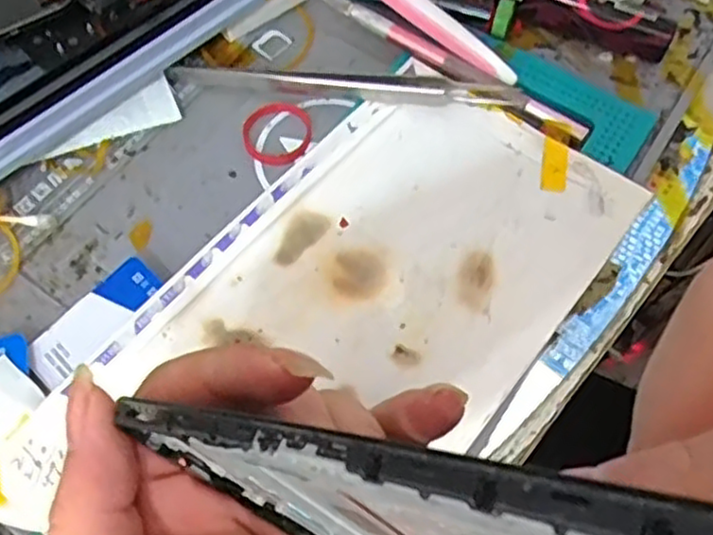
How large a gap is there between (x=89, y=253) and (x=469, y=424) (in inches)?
6.21

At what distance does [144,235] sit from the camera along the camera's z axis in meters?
0.282

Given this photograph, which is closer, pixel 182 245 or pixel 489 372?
pixel 489 372

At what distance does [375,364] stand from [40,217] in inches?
5.64

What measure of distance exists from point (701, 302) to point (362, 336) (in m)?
0.158

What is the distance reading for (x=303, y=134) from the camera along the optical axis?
30.7cm

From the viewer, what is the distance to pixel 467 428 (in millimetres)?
241

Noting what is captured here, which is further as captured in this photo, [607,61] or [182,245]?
[607,61]

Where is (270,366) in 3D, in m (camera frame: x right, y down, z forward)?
(-0.019, 0.022, 0.159)

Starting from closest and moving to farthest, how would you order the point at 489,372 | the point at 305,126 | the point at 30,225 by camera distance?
the point at 489,372
the point at 30,225
the point at 305,126

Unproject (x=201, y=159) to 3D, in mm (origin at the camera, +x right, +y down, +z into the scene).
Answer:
(-65, -45, 302)

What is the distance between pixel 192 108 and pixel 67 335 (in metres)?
0.114

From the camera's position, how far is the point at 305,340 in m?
0.254

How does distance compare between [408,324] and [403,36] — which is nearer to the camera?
[408,324]

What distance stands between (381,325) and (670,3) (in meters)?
0.226

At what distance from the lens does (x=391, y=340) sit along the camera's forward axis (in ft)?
0.837

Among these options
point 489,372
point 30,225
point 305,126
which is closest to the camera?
point 489,372

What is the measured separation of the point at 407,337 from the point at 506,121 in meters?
0.108

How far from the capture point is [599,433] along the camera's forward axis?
653mm

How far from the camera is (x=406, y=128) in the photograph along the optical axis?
0.988ft

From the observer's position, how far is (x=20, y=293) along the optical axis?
0.270 meters

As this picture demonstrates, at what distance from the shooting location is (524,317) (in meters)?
0.260

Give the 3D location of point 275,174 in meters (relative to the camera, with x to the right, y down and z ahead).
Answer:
(-0.034, -0.039, 0.299)
